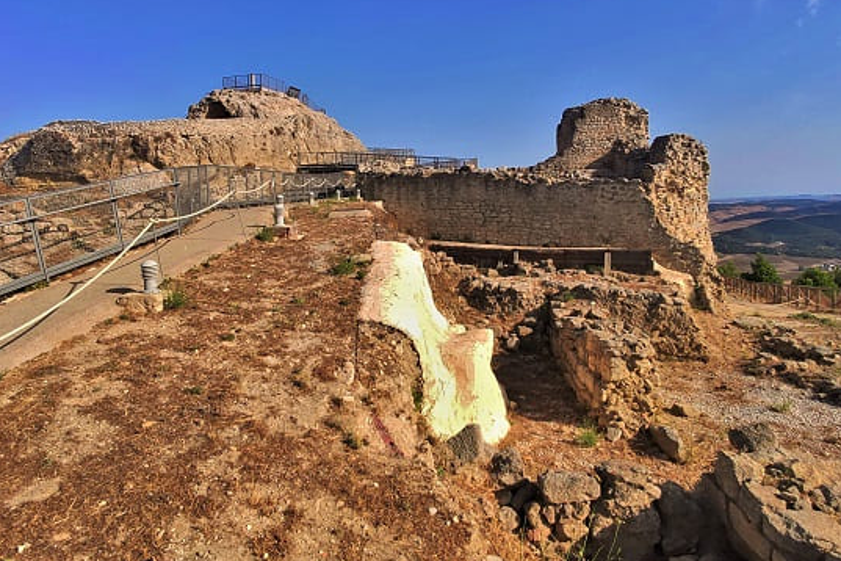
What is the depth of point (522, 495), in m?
5.352
